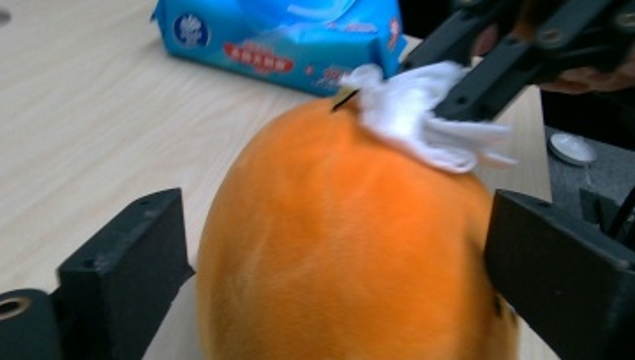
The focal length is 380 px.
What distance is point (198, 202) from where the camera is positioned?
0.227 meters

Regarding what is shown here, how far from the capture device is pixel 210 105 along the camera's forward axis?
30.0 cm

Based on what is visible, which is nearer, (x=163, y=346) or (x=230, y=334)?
(x=230, y=334)

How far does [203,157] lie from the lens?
255 mm

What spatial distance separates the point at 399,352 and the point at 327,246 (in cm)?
2.8

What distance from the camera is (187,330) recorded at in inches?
6.75

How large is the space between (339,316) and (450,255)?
29mm

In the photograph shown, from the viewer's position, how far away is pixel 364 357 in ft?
0.271

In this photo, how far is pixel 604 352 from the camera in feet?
0.214

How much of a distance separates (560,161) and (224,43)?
1537 mm

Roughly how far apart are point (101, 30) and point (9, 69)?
9.5 centimetres

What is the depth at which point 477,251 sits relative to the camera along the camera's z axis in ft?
0.314

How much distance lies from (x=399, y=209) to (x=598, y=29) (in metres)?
0.093

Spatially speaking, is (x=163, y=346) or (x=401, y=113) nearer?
(x=401, y=113)

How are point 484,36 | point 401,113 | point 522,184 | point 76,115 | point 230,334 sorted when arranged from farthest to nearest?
point 522,184, point 76,115, point 484,36, point 401,113, point 230,334

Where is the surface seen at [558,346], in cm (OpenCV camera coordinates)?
(4.6, 3.2, 7.4)

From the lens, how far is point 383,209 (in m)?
0.101

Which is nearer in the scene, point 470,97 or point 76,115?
point 470,97

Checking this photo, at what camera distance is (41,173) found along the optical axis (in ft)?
0.732

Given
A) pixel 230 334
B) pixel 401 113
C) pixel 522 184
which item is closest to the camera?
pixel 230 334

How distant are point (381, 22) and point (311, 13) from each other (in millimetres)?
60

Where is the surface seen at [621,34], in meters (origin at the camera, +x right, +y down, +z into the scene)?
(0.095, -0.046, 0.124)

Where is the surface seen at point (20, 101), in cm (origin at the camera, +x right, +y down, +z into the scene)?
(-21.7, -5.7, 26.9)
